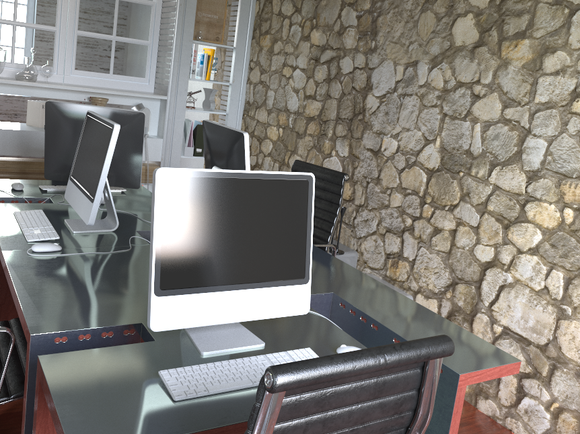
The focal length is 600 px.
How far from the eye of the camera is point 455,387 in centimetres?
171

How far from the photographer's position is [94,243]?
7.87 ft

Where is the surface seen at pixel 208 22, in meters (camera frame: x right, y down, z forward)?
(-0.68, -1.64, 4.93)

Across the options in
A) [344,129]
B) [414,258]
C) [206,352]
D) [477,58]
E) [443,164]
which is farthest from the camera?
[344,129]

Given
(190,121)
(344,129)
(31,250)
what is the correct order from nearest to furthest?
(31,250) < (344,129) < (190,121)

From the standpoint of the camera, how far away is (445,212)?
3.15 meters

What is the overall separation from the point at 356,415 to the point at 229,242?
633 mm

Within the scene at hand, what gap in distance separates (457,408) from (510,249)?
4.20 feet

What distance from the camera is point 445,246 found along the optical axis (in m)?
3.16

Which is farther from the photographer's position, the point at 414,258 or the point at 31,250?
the point at 414,258

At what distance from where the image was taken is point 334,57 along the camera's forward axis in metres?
4.00

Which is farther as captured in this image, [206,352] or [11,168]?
[11,168]

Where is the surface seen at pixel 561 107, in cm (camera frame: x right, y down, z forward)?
(119, -48, 256)

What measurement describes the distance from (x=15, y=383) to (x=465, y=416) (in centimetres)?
204

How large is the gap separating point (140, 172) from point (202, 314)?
1.67 meters

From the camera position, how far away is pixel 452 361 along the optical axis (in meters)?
1.77

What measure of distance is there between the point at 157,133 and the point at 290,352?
3701mm

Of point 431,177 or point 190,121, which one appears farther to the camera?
point 190,121

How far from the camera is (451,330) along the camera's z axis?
6.54 ft

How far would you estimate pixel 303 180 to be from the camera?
1732 millimetres

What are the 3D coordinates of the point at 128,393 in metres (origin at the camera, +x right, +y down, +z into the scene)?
(-0.36, 0.40, 1.39)

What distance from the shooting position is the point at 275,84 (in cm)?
467

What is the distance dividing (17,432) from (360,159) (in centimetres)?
236
